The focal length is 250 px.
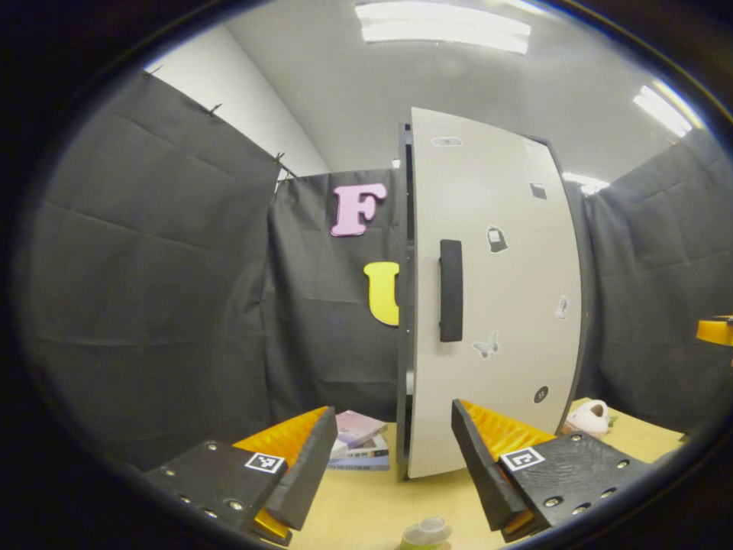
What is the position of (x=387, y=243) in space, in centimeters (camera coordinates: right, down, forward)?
(10.1, -17.6, 117.3)

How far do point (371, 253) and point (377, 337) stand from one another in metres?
0.45

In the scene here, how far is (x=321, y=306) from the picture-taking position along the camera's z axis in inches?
43.30

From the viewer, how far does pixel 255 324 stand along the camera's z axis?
103.9 cm

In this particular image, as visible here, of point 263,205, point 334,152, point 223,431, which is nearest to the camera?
point 223,431

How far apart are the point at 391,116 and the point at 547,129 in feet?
5.36

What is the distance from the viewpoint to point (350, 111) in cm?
197.7

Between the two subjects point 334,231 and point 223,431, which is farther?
point 334,231

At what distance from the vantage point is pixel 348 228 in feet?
4.05

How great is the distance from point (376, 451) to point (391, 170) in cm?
148.1

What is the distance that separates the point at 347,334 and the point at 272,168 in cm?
117.1

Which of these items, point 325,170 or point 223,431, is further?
point 325,170

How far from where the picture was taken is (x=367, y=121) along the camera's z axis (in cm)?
211.9

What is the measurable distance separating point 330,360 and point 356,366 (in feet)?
0.40

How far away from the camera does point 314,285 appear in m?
1.14

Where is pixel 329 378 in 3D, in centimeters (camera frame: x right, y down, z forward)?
(-17.6, 52.6, 99.9)

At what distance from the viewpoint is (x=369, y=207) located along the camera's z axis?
1247 mm

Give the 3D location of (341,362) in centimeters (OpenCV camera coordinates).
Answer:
(-11.6, 43.8, 101.2)

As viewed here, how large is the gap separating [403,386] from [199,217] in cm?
96.8

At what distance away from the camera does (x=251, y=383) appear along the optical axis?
912 millimetres

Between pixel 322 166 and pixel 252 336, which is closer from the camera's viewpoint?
pixel 252 336

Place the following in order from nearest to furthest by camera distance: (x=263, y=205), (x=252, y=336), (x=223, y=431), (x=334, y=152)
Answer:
(x=223, y=431)
(x=252, y=336)
(x=263, y=205)
(x=334, y=152)

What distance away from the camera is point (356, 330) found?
104.8 centimetres
